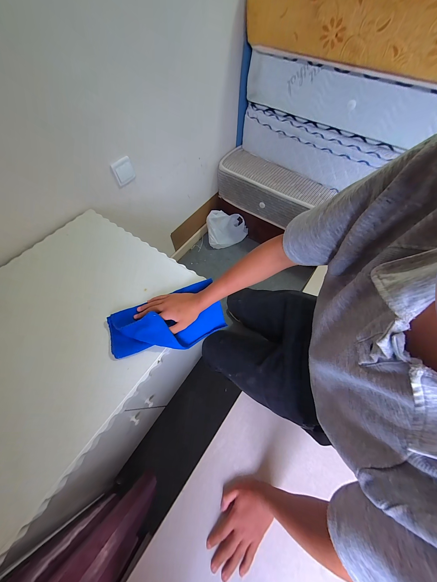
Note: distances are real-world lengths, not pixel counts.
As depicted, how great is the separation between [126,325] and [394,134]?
54.21 inches

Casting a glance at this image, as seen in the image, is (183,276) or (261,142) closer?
(183,276)

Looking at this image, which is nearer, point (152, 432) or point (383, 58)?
point (383, 58)

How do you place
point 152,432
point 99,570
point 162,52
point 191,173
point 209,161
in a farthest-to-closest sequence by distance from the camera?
1. point 209,161
2. point 191,173
3. point 152,432
4. point 162,52
5. point 99,570

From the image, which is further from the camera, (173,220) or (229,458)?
(173,220)

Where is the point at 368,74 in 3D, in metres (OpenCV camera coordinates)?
(0.561, -0.812, 0.733)

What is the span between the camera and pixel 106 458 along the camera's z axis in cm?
82.4

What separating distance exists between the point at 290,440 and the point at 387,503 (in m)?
0.405

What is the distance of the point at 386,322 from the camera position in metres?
0.186

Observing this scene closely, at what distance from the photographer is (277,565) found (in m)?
0.408

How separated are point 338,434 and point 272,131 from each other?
4.420ft

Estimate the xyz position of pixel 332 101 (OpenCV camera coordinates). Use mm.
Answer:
(504, -841, 868)

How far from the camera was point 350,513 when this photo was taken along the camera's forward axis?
231 millimetres

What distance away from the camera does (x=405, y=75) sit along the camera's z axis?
673 millimetres

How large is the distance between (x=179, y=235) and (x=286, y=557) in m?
1.337

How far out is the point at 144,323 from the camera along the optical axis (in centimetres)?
47.1

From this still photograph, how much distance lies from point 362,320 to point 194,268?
1.200m

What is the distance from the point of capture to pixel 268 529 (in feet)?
1.410

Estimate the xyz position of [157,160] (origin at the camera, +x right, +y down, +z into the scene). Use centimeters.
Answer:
(-29.7, -63.6, 95.8)

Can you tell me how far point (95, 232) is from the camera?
0.684 meters

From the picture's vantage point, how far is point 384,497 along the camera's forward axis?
18.3 cm

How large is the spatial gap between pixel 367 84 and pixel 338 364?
110.6 centimetres

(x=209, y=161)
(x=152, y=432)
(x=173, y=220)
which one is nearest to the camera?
(x=152, y=432)
